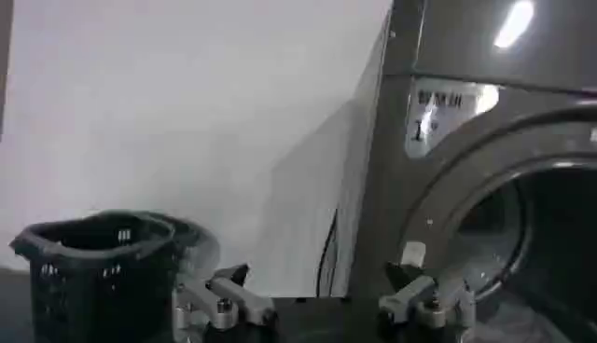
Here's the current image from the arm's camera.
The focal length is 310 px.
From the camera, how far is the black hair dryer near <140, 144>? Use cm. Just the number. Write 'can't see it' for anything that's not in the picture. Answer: can't see it
What's the distance from my viewpoint to the surface at <115, 156>? Use cm. Just the number. Answer: 10.9
Point to the dryer, then give the depth in cm. Write 'can't see it' for anything that's not in the picture. Answer: <448, 187>, 4.3 cm
What's the as-the-crow-flies distance from the surface at <203, 48> to the surface at <101, 152>? Use cm. Just the number. Answer: 5.2
